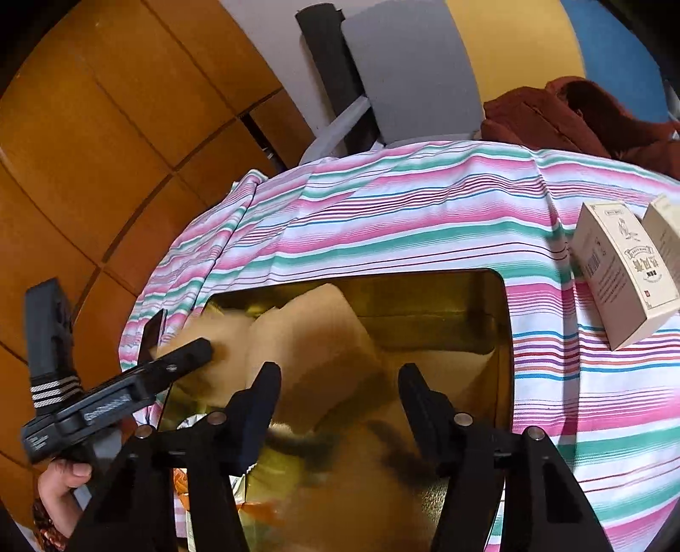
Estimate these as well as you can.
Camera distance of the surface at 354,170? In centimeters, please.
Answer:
36.3cm
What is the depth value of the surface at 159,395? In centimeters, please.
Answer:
28.8cm
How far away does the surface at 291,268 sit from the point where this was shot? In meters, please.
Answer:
0.298m
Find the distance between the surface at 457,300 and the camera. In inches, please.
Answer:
6.4in
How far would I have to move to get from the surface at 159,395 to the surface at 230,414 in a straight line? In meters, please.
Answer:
0.319m
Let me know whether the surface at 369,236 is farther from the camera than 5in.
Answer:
yes
